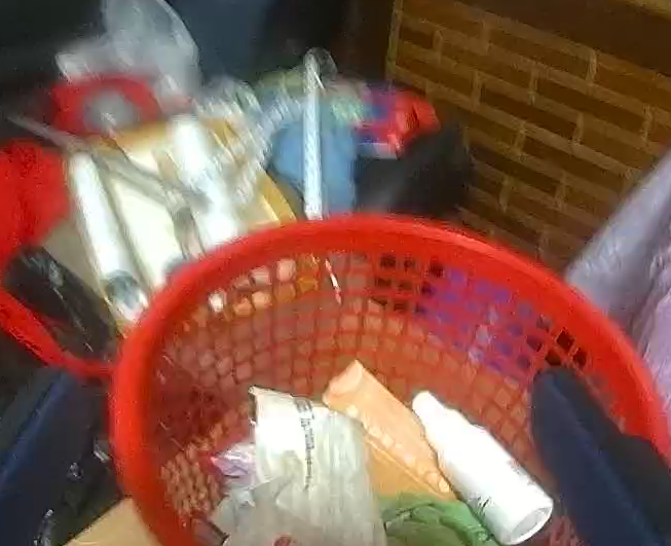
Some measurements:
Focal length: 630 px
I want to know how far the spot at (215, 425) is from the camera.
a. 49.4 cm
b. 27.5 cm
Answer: b
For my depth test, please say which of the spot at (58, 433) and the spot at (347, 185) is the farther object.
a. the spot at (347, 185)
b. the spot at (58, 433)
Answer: a
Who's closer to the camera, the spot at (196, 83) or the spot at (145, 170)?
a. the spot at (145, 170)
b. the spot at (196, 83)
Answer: a
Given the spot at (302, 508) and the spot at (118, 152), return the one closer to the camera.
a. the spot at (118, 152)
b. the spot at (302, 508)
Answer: b
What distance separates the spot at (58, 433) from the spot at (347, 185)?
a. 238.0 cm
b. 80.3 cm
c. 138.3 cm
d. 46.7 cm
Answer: b
